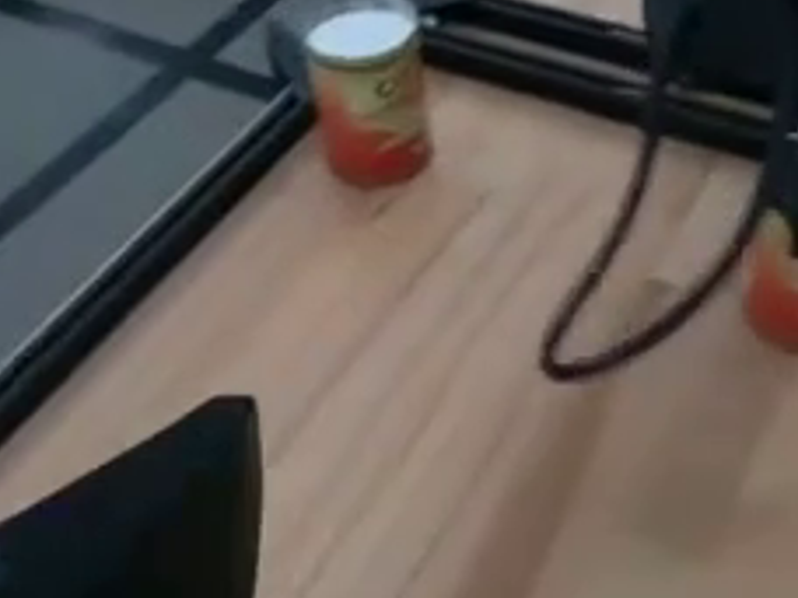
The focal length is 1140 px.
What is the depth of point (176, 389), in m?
0.602
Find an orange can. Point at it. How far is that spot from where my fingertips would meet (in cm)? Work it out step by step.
Where the fingertips would meet: pixel (574, 467), depth ~ 11.0 cm
Orange can: pixel (365, 36), depth ~ 65.2 cm
Ahead = object depth - fingertip depth = 65.2 - 11.0 = 54.2 cm
Right of the fingertips ~ -7.0 cm
Down from the fingertips ~ -15.3 cm
Straight-line distance = sqrt(ahead**2 + right**2 + down**2) = sqrt(54.2**2 + (-7.0)**2 + (-15.3)**2) = 56.8 cm
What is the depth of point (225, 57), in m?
2.446
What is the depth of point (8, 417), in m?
0.584
